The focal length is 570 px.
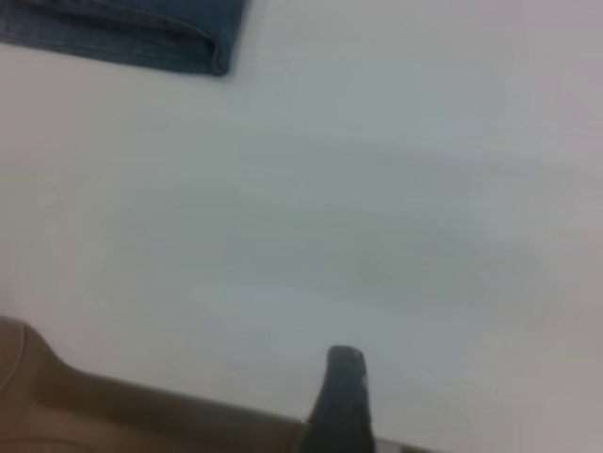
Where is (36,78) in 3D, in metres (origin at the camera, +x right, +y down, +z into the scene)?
(-0.234, -0.137, 0.520)

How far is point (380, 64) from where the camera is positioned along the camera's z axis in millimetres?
502

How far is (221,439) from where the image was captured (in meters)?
0.397

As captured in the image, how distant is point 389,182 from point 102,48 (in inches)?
11.21

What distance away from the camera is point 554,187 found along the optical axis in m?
0.446

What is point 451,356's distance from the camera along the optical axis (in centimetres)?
40.6

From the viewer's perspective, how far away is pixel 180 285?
0.439 m

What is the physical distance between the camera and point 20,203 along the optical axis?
47.2 cm

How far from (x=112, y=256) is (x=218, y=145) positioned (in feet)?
0.408

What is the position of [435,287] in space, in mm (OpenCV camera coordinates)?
(103, 41, 424)

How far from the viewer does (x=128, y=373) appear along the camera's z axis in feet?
1.370

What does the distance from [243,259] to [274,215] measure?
43 millimetres

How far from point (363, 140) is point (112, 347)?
255 mm

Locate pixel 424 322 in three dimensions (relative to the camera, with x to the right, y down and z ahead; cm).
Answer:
(9.3, 6.6, 41.6)

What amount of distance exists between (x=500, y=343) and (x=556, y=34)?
28.0 centimetres

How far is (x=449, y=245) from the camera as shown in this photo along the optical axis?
434 millimetres

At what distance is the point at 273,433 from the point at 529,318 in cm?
19.8

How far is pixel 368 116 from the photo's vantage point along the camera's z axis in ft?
1.584
